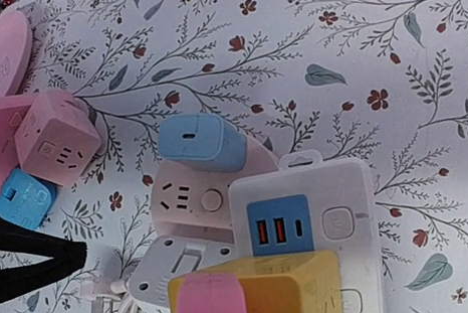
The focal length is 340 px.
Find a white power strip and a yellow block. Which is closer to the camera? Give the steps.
White power strip: pixel (173, 256), depth: about 21.3 cm
Yellow block: pixel (293, 296), depth: about 11.2 cm
Depths: 11.2 < 21.3
Answer: yellow block
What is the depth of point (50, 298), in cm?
32.8
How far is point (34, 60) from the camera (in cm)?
41.2
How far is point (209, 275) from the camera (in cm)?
9.3
